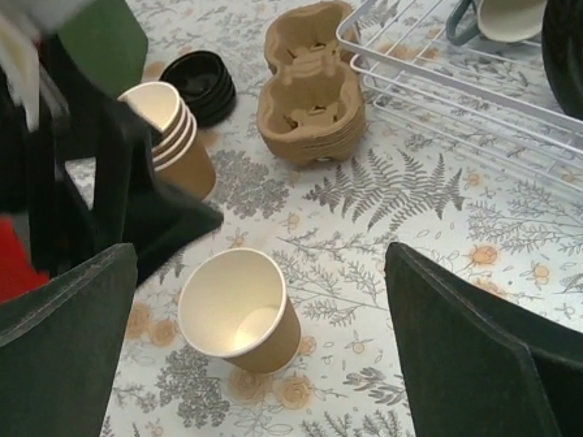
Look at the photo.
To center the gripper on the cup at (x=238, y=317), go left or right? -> left
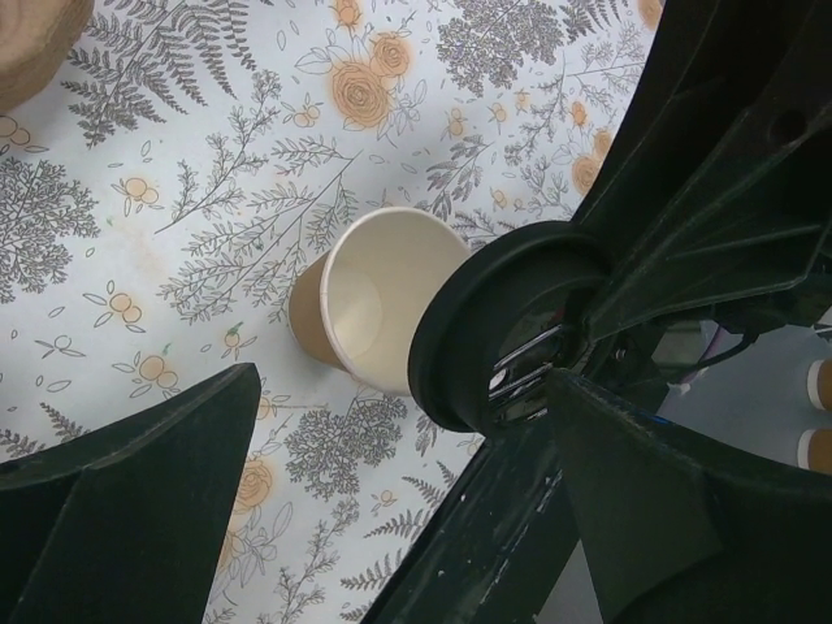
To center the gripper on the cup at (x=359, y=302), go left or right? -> left
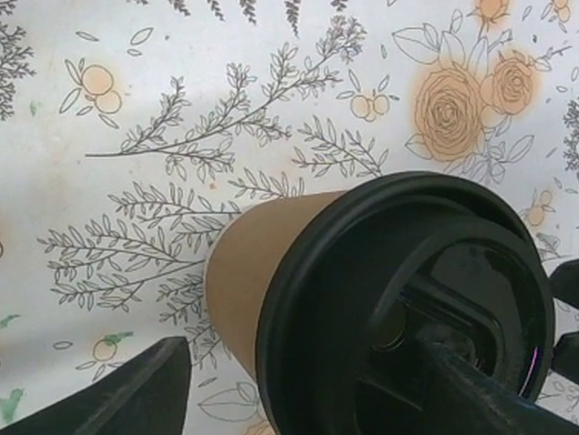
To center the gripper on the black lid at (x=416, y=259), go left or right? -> right
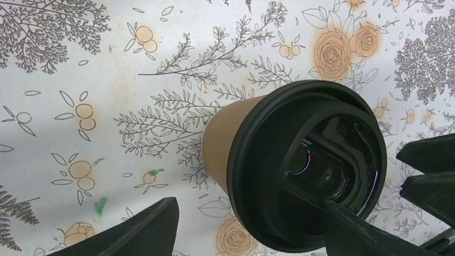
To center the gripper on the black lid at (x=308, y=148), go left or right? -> right
